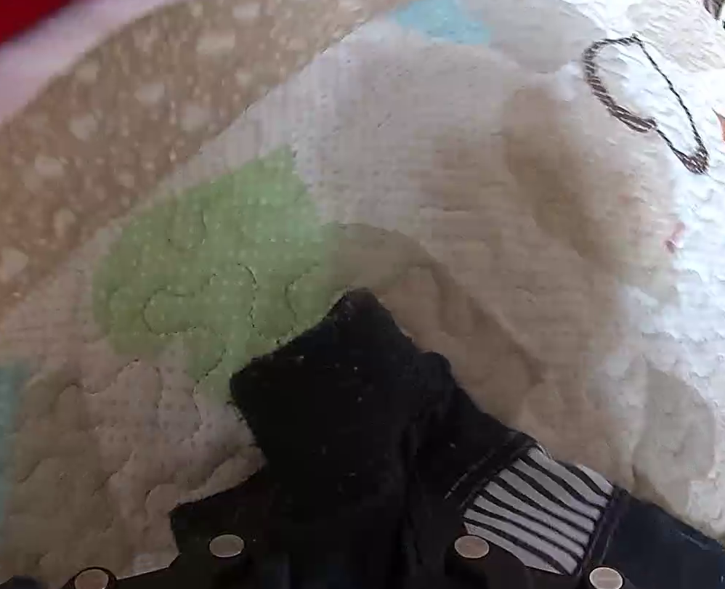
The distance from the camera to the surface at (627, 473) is 14 centimeters.
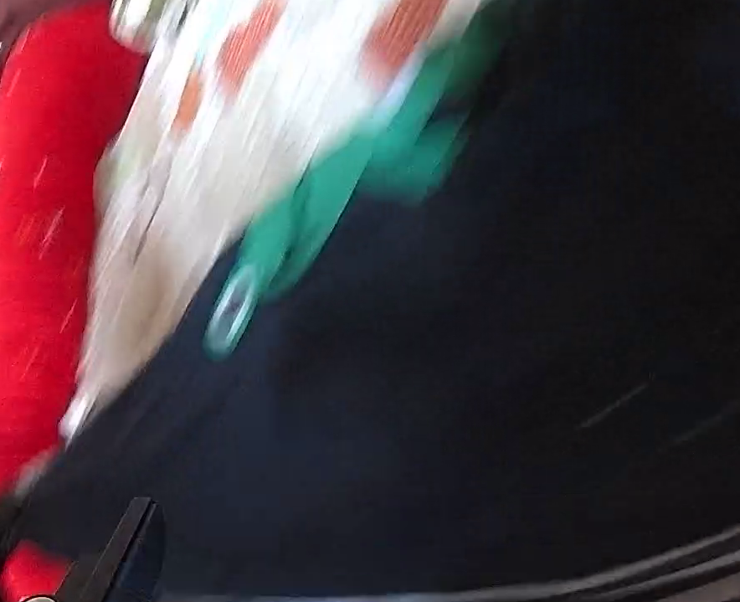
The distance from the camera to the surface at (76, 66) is 64 centimeters.
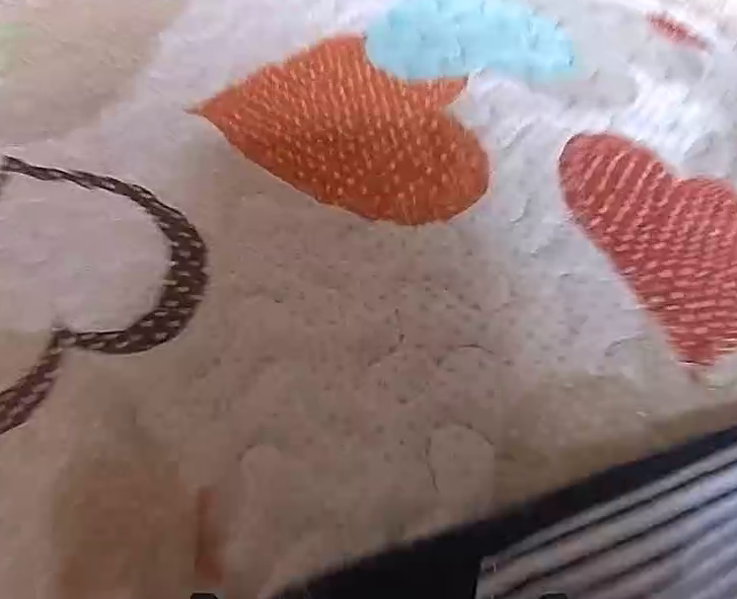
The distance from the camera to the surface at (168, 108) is 22 centimeters.
